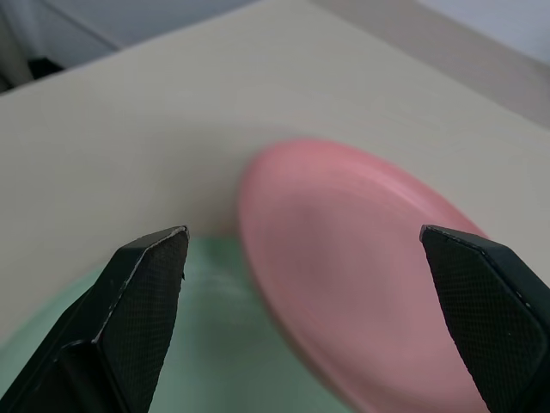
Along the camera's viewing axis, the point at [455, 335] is 8.5 cm out.
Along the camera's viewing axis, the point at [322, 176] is 24.9 cm out.
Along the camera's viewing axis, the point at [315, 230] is 21.7 cm out.
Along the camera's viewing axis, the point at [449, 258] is 8.8 cm out.
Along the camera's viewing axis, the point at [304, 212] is 22.4 cm out.
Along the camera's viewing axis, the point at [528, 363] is 6.0 cm out.
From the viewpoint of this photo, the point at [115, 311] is 6.0 cm away.
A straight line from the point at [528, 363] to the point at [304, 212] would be 16.7 cm long.
